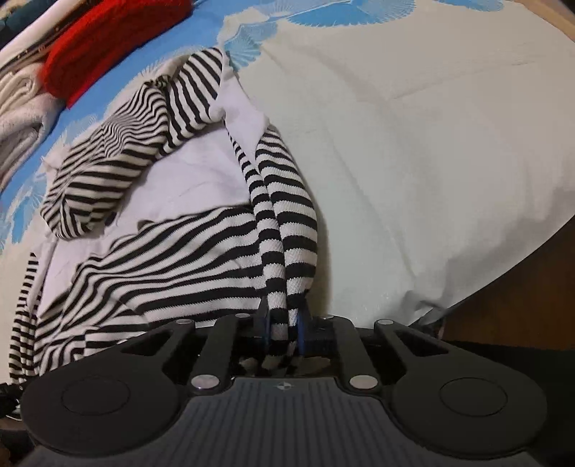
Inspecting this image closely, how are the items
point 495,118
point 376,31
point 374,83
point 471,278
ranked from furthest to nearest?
1. point 376,31
2. point 374,83
3. point 495,118
4. point 471,278

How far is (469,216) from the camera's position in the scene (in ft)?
0.601

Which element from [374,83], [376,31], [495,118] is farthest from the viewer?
[376,31]

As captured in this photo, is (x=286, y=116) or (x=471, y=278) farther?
(x=286, y=116)

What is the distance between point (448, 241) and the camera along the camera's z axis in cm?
18.1

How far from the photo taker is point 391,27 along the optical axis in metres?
0.312

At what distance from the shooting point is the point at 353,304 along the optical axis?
186 millimetres

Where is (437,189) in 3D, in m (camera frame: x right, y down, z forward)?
(0.128, -0.045, 0.199)

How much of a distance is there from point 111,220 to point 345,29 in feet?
1.488

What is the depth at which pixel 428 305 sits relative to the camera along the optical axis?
6.90 inches

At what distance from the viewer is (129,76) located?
540 mm

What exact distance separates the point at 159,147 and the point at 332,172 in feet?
0.715

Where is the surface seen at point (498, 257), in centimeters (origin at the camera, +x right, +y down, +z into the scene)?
(17.2, 1.2, 16.7)

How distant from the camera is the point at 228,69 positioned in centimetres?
32.4

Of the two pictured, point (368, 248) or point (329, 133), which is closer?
point (368, 248)

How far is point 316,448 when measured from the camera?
38mm

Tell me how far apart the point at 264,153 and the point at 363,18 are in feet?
1.258

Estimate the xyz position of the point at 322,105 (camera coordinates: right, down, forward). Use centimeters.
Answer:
(4.0, -14.9, 26.6)

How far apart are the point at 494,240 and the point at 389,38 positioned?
330mm

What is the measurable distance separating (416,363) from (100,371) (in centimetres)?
8.4

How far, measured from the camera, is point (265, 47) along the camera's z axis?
36.2 cm

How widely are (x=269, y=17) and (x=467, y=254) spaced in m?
0.583

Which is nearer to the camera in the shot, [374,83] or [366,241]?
[366,241]
